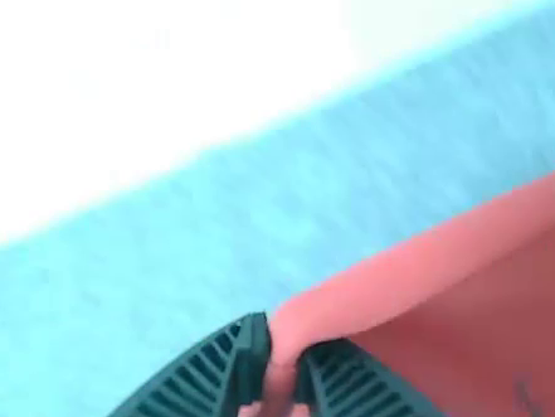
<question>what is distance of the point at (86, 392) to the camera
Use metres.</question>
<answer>Approx. 0.451 metres.</answer>
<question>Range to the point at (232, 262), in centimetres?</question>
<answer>Approx. 46.0 centimetres.</answer>
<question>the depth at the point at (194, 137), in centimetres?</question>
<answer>Approx. 55.1 centimetres.</answer>
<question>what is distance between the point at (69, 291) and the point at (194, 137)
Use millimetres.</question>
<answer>Approx. 179 millimetres.</answer>
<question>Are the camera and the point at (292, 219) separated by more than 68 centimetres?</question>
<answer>No.</answer>
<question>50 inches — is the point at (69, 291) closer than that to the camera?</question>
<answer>Yes.</answer>
